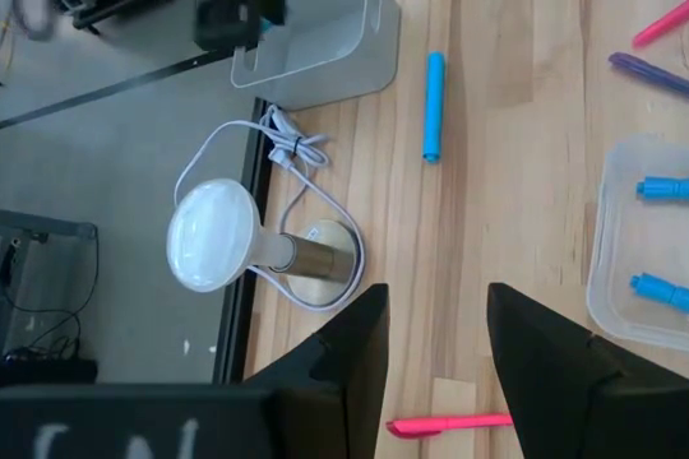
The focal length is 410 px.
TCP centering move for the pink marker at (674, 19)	right 22.0 cm; up 10.8 cm
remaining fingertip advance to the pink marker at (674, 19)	29.6 cm
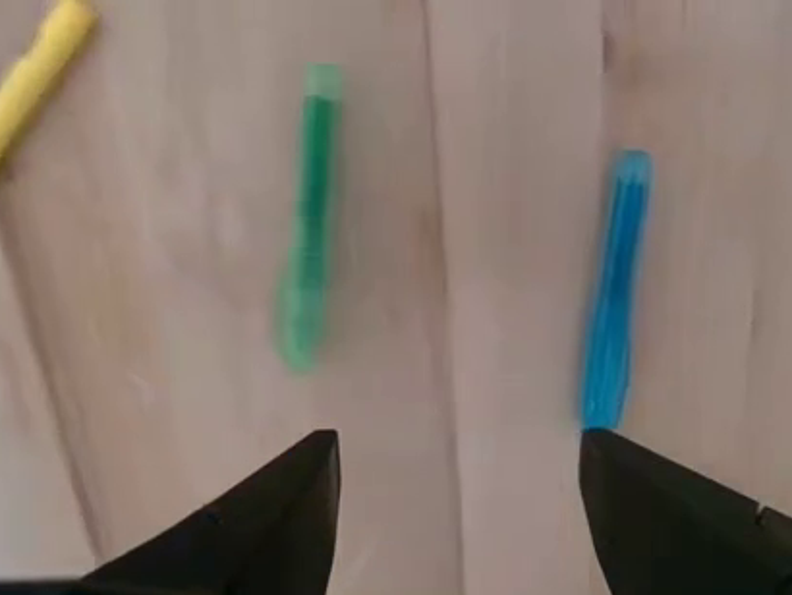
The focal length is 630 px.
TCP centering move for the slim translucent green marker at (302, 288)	left 4.3 cm; up 0.9 cm
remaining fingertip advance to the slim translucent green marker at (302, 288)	9.1 cm
